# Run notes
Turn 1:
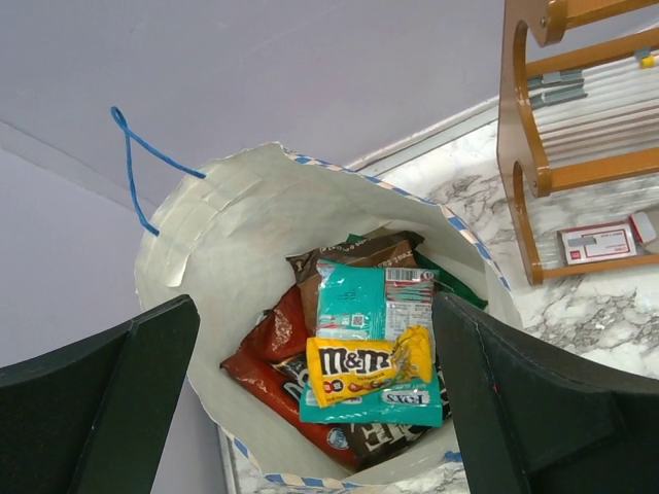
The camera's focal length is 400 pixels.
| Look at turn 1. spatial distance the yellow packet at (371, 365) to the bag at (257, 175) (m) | 0.205 |
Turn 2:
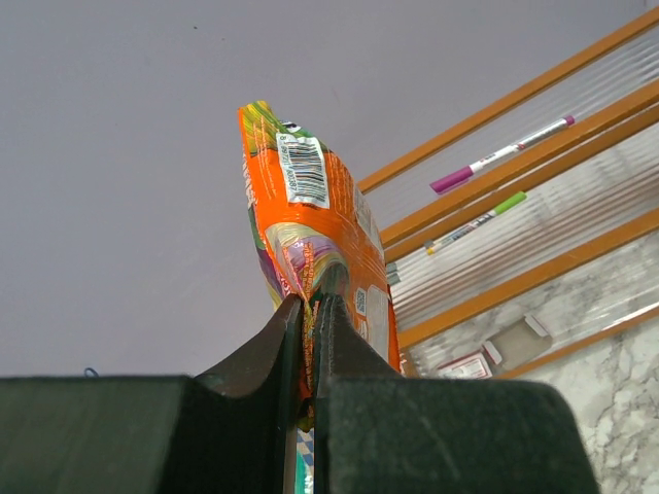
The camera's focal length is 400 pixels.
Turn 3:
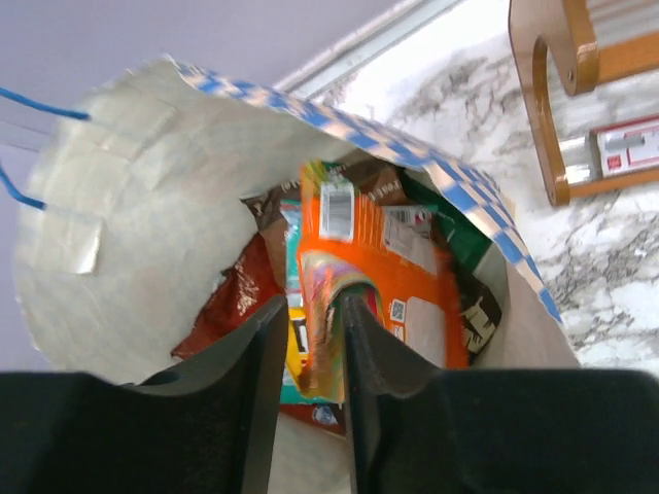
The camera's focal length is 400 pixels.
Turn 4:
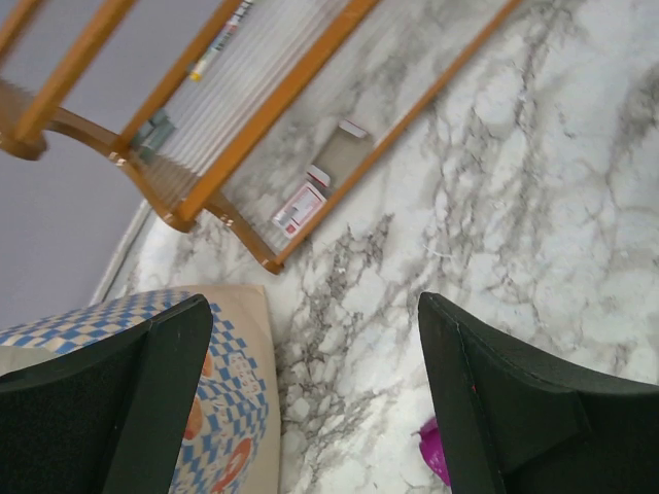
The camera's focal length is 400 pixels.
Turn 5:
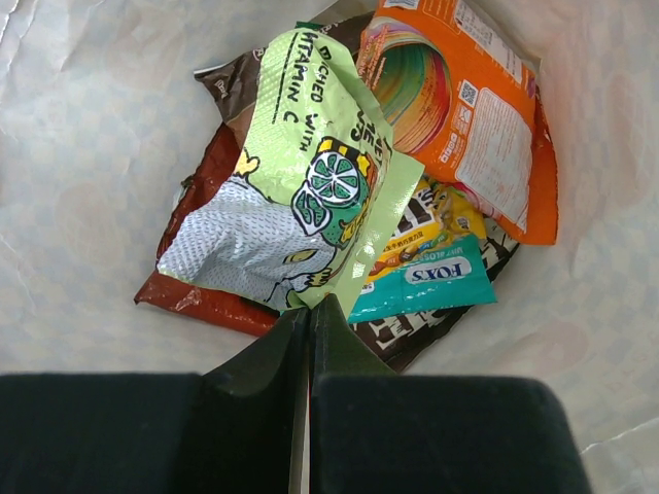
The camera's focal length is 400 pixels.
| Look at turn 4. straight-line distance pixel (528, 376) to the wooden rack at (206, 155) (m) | 0.374 |
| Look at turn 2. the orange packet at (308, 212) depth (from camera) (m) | 0.148 |
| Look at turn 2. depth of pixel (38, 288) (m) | 0.505 |
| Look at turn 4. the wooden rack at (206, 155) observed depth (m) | 0.391 |
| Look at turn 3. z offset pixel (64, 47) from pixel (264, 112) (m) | 0.052 |
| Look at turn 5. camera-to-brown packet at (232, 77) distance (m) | 0.274 |
